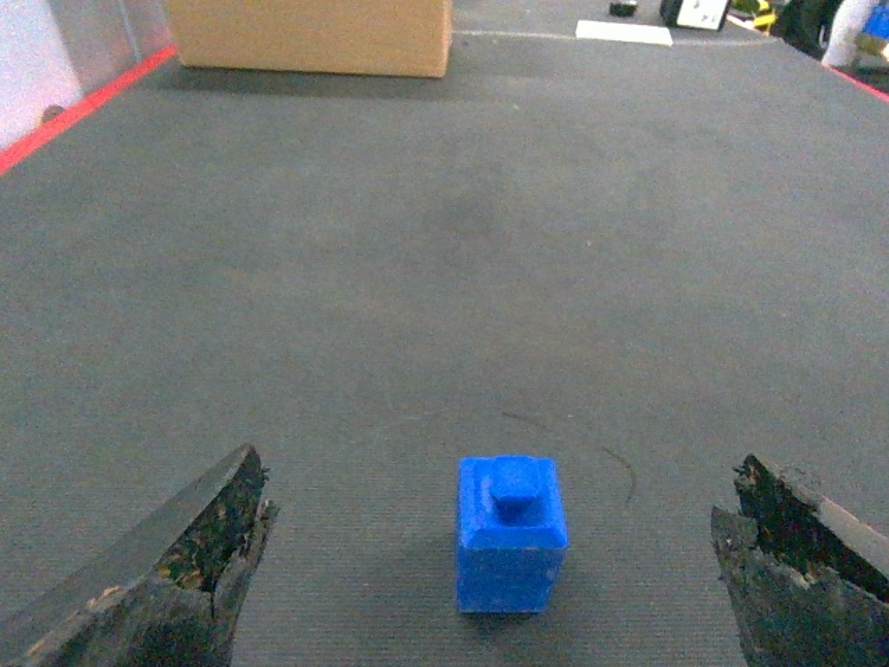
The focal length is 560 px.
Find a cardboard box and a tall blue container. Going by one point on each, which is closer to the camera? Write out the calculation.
Cardboard box: pixel (399, 38), depth ≈ 91.0 cm
Tall blue container: pixel (510, 514), depth ≈ 23.9 cm
Comparison: 23.9 < 91.0
Answer: tall blue container
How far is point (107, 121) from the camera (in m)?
0.761
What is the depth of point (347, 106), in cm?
83.7
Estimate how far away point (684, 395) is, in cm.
40.2
